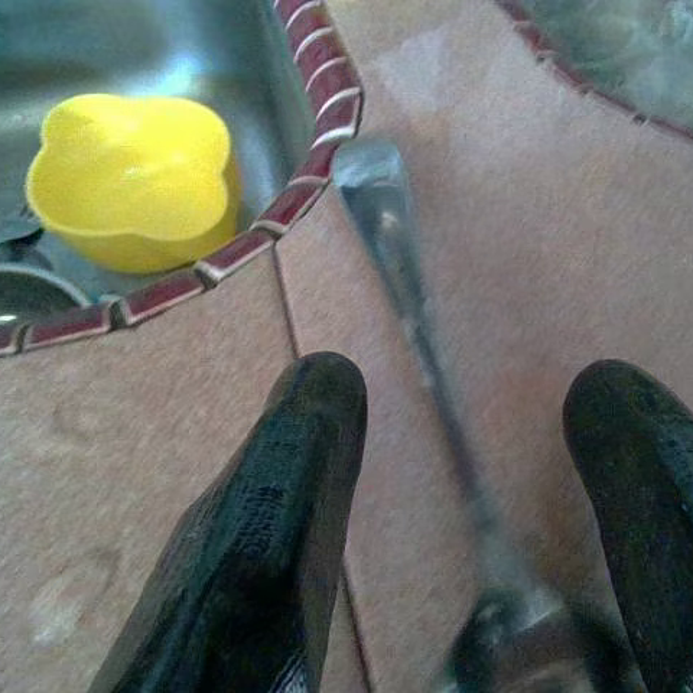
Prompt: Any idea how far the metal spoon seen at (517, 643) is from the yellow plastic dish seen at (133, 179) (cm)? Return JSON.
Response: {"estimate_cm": 30.5}

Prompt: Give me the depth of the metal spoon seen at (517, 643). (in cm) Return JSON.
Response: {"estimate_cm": 9.9}

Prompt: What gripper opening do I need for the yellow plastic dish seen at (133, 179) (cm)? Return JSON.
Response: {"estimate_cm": 10.9}

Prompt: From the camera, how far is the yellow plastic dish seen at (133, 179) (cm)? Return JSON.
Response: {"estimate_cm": 31.0}

